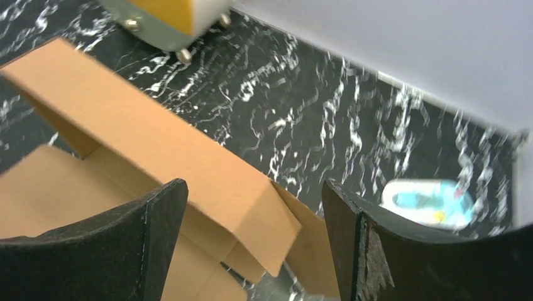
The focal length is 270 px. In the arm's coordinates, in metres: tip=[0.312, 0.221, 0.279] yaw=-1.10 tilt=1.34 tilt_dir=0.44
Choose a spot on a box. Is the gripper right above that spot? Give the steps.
Box: at (250, 227)
Where the gripper would land: (244, 217)
Offset right in the picture ~ 0.005 m
Offset up in the picture ~ -0.007 m
Picture right, in the arm's axes = (cos(yaw), sin(yaw)) = (cos(-1.10), sin(-1.10)) = (0.454, -0.891)
Picture up, in the arm's axes = (-sin(yaw), cos(yaw)) = (0.891, 0.454)
Move = offset right * picture right + offset up * picture up = 0.005 * (0.454, -0.891) + (-0.007) * (0.891, 0.454) = (-0.004, -0.008) m
Target = tip + move = (0.312, 0.221) + (-0.004, -0.008) = (0.308, 0.213) m
Distance to move = sqrt((-0.004)**2 + (-0.008)**2) = 0.009 m
Lined up (within 0.02 m)? 0.009 < 0.02, so yes
